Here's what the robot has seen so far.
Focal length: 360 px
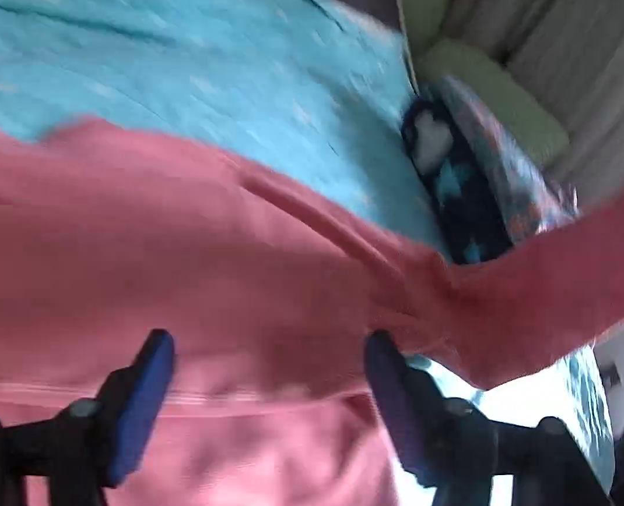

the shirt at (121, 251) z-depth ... 16.6 cm
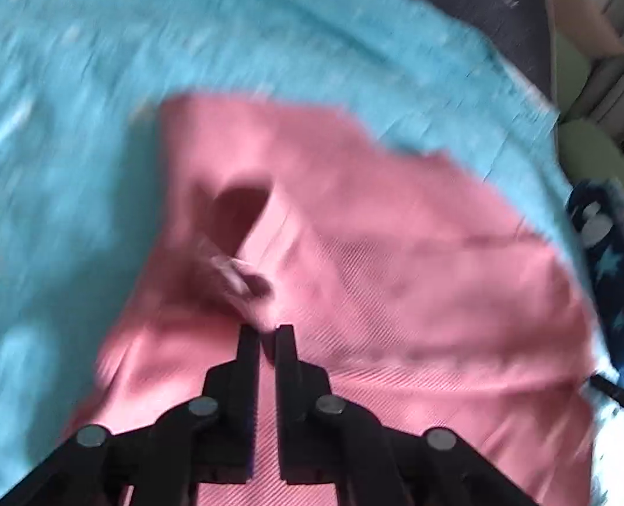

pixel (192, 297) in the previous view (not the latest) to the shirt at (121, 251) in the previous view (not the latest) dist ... 4.6 cm
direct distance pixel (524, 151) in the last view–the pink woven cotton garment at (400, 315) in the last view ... 48.4 cm
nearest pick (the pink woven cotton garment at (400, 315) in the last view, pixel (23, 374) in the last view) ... pixel (23, 374) in the last view
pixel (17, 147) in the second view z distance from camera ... 16.5 cm
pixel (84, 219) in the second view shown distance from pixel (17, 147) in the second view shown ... 9.5 cm
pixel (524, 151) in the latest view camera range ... 50.2 cm
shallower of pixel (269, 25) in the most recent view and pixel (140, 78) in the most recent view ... pixel (140, 78) in the most recent view
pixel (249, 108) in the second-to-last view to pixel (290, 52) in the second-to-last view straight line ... 38.9 cm
